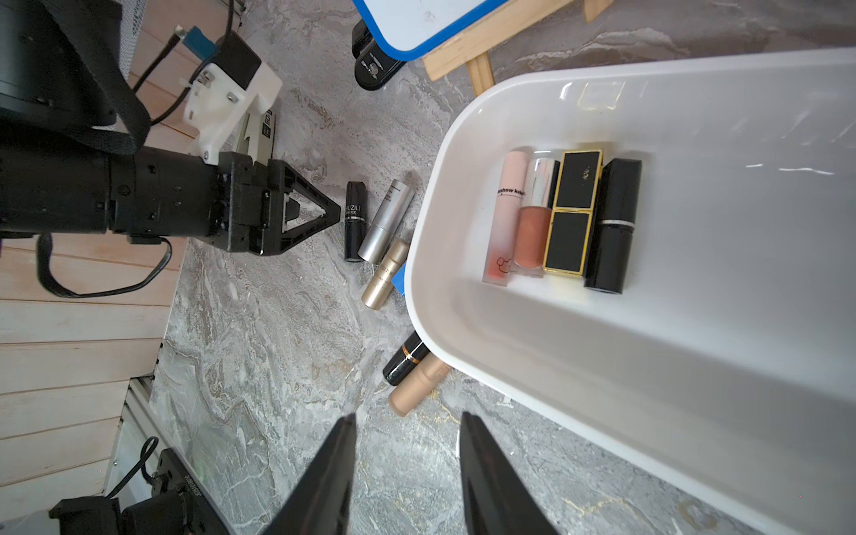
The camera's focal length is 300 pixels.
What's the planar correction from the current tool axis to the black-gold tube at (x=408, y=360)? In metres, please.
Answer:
It's 0.009 m to the left and 0.087 m down in the gripper's frame.
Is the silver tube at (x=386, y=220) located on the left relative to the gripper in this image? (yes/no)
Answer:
yes
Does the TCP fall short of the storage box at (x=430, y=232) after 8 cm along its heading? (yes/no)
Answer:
yes
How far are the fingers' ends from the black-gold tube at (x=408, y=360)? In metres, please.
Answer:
I estimate 0.152 m.
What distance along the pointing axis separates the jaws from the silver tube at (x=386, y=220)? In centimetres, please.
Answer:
Approximately 20.1 cm.
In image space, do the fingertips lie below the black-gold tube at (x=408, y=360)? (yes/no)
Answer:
Yes.
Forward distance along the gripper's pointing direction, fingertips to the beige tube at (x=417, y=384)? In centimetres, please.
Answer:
The beige tube at (x=417, y=384): 10.9 cm.
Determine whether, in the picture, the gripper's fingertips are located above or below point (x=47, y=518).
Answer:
The gripper's fingertips appear above point (x=47, y=518) in the picture.
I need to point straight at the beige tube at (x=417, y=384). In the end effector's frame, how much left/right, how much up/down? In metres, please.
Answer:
The in-plane displacement from the gripper axis to the beige tube at (x=417, y=384) amounts to 0.001 m to the left and 0.097 m down.
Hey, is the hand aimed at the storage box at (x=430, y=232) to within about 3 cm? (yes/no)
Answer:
yes
